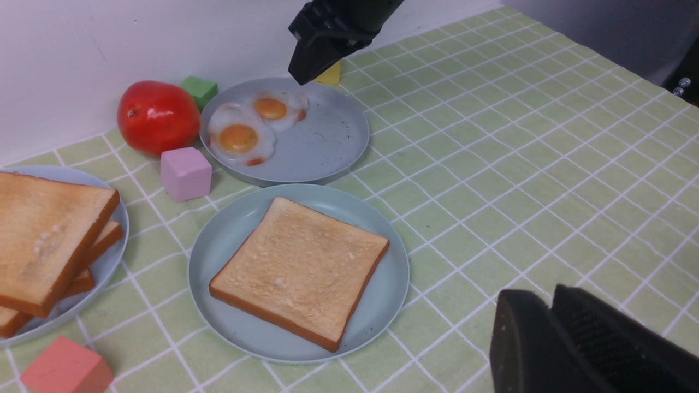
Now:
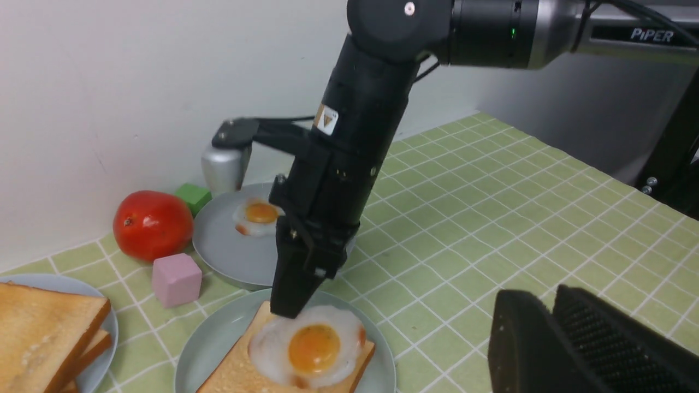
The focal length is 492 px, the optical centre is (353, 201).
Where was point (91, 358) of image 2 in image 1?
[103, 248]
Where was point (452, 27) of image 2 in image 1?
moved
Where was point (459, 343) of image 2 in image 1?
[473, 240]
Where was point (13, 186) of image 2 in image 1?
[9, 73]
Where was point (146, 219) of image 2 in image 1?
[151, 110]
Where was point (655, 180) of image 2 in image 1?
[688, 81]
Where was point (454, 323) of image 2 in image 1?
[469, 222]
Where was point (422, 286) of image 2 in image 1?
[437, 186]
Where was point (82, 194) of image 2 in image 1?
[82, 84]
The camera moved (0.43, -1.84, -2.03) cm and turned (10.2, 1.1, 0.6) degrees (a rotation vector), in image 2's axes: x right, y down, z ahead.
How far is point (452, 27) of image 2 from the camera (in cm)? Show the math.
Same point in image 1: it moved, so can't triangulate
Estimated depth ≈ 30.3 cm
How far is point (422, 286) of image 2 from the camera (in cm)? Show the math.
Same point in image 1: (437, 186)
Lens distortion: small
Without the rotation = (437, 186) rotated by (-10.2, -1.1, -0.6) degrees = (428, 273)
Parallax in y = 273 - 286 = -13 px
Pixels from centre = 273 - 201 = 72 px
Depth = (focal length × move down - pixels from centre × move ahead) / parallax = (492 × (-1.84) - 72 × (-2.03)) / (-13) = (-905.28 - (-146.16)) / (-13) = -759.12 / (-13) = 58.4 cm
